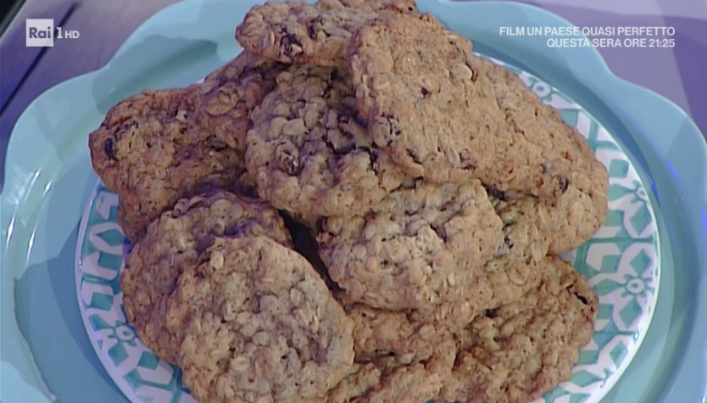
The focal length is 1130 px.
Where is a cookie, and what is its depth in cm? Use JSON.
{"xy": [455, 111], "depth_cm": 43.1}
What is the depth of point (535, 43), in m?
0.568
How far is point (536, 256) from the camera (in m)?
0.452
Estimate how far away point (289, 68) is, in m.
0.454
